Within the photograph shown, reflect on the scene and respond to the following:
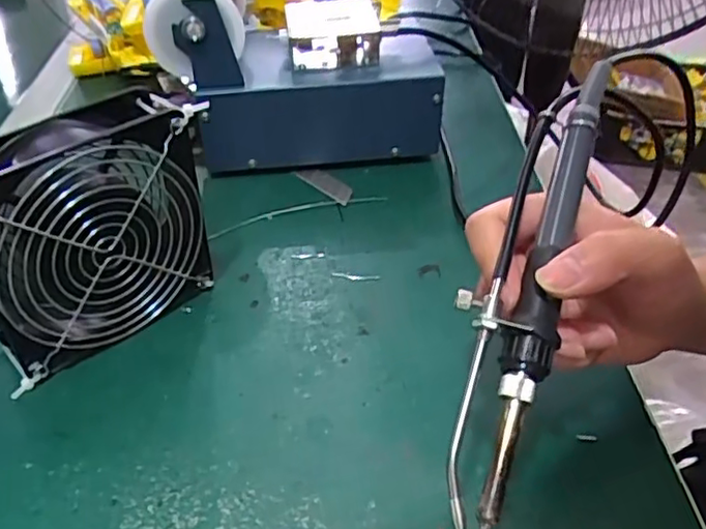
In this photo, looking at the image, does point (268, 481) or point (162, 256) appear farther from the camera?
point (162, 256)

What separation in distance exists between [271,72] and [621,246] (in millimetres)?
309

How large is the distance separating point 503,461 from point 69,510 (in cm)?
19.6

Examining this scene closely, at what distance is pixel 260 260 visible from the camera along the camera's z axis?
42.8 centimetres

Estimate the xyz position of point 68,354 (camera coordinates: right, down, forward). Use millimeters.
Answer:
(-155, 49, 354)

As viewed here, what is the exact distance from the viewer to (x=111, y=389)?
349 mm

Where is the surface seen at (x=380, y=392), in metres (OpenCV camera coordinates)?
(0.014, 0.068, 0.350)

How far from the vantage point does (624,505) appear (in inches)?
12.10

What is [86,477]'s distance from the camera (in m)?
0.308

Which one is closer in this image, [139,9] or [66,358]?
[66,358]

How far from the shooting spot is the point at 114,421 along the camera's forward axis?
1.090ft

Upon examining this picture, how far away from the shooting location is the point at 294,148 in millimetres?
493

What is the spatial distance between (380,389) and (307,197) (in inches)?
7.04

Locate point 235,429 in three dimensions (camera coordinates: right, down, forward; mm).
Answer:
(-59, 83, 330)

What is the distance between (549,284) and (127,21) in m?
0.487

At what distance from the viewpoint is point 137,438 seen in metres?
0.324

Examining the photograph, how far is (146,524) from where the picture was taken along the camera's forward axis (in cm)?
29.1

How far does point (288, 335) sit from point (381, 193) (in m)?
0.153

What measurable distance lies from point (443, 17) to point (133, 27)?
334 millimetres

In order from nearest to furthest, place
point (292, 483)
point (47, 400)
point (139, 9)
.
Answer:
point (292, 483), point (47, 400), point (139, 9)

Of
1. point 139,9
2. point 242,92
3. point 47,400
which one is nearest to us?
point 47,400

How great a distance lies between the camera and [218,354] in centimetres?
36.5

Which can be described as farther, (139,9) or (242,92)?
(139,9)
